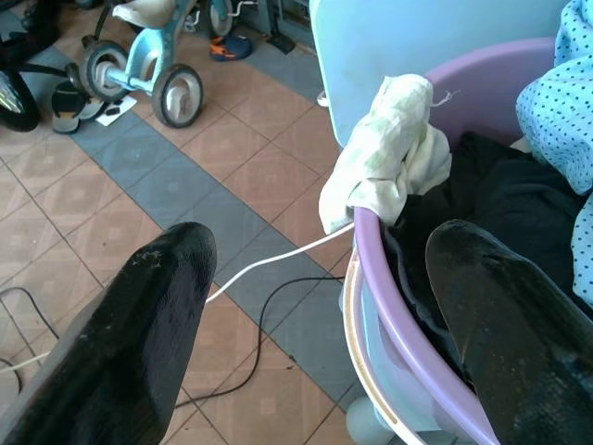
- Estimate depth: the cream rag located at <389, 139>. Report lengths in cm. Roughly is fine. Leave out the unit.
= 26
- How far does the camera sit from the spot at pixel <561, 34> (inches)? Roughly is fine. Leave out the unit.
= 11
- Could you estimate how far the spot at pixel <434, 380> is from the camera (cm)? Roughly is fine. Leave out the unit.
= 18
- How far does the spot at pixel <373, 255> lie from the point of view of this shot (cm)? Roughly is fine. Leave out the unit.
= 22
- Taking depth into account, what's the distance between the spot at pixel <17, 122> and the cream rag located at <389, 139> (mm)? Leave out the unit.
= 1230
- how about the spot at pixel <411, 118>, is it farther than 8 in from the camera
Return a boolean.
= True
